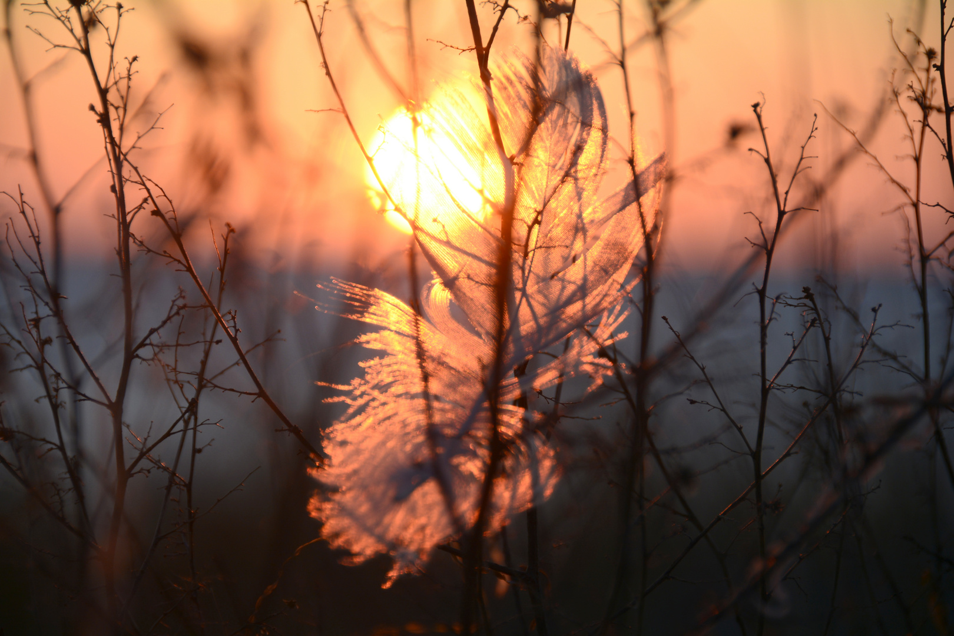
Input: Distance between the spot at pixel (496, 314) and the spot at pixel (396, 394) please
(Unit: centimetres)
Output: 3.1
Input: Has the feather seen at (454, 357) got more than 20 cm of space between it and the camera?
Output: no
Input: What is the distance between the camera and the spot at pixel (496, 314)? (Unit: centimetres)
Output: 11.3
Input: distance camera the spot at pixel (388, 524)
(Unit: centimetres)
Output: 12.1
